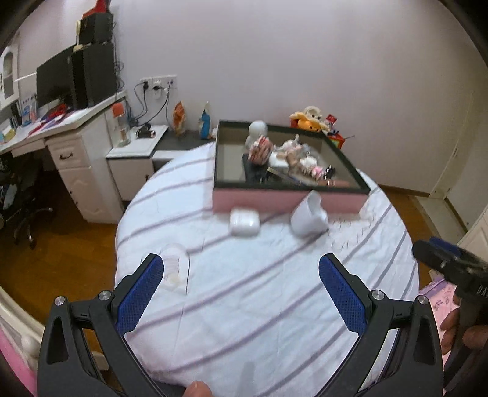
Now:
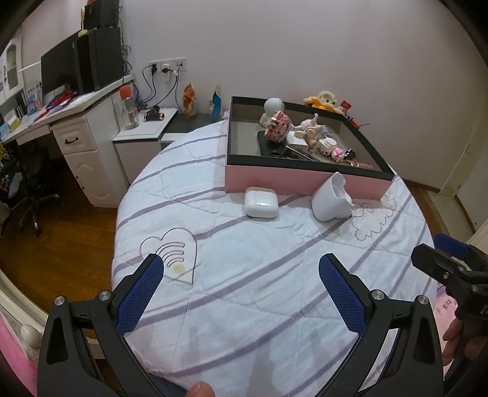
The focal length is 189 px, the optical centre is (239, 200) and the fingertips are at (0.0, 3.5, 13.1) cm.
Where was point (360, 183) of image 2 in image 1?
[338, 199]
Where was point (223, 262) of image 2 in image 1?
[212, 273]
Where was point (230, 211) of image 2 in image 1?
[218, 229]
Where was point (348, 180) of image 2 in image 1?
[324, 198]
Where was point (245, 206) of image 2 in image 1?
[230, 225]
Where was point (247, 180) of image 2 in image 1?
[232, 202]
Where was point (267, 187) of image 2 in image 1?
[250, 207]
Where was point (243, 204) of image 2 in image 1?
[228, 223]
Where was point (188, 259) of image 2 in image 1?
[182, 271]
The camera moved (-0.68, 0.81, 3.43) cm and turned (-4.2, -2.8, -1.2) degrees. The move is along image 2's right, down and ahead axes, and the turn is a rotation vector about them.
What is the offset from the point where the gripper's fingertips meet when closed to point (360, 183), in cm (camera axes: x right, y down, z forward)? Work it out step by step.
In image 1: (338, 199)
Lens distortion: too large to triangulate
Depth by eye ~ 24.5 cm
Right of the camera ~ 18.7 cm
Down from the camera ~ -2.7 cm
From the fingertips = (right, down, depth) - fingertips = (18.7, -2.7, 24.5) - (0.0, 3.5, 13.1) = (18.7, -6.2, 11.4) cm
Between the fingers? no
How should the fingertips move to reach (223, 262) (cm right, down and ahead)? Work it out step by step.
In image 1: (212, 273)
Lens distortion: small
With the camera's turn undone = (212, 273) rotated by (4.2, 2.8, 1.2) degrees = (221, 257)
Disparity in y = 257 - 262 = -5 px, too small to triangulate
Depth by eye ~ 18.6 cm
Right of the camera ~ -1.6 cm
Down from the camera ~ 6.3 cm
From the fingertips = (right, down, depth) - fingertips = (-1.6, 6.3, 18.6) - (0.0, 3.5, 13.1) = (-1.6, 2.8, 5.5) cm
Between the fingers? no
